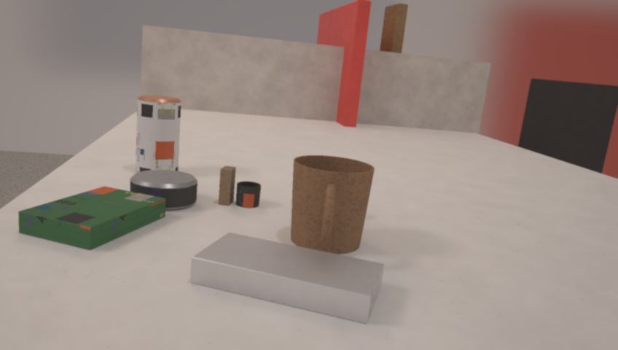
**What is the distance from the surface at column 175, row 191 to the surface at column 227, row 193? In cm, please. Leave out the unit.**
7.5

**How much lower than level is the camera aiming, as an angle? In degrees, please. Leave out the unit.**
13

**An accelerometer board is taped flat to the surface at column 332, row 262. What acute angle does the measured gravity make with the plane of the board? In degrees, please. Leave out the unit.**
90

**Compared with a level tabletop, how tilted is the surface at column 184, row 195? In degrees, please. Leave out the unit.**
90

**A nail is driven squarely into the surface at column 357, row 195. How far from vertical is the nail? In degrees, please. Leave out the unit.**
87

